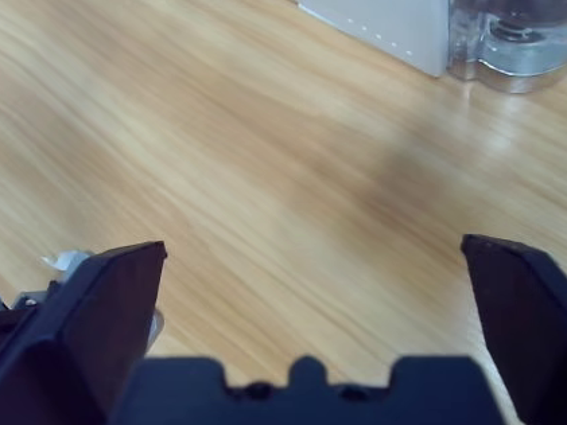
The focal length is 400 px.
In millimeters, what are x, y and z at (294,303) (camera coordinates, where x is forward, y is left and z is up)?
(301, -8, -70)

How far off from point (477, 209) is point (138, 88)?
0.304 m

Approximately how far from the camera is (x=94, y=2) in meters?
0.413

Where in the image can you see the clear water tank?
[529,3]

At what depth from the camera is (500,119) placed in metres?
0.263

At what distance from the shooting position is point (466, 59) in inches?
9.97

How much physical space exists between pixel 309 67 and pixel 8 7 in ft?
1.174

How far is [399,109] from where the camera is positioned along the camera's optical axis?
29.0cm

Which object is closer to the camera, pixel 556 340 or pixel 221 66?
pixel 556 340

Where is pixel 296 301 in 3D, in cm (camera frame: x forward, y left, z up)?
(30.0, -1.0, -6.8)

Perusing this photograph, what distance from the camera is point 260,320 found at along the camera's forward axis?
0.309 m

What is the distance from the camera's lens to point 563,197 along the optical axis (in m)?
0.243

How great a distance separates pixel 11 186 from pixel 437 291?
0.427m

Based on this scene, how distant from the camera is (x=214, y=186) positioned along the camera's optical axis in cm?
33.9

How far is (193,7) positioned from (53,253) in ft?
0.859

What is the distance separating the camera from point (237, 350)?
313 mm

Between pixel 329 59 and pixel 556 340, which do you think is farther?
pixel 329 59

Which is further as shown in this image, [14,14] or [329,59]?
[14,14]
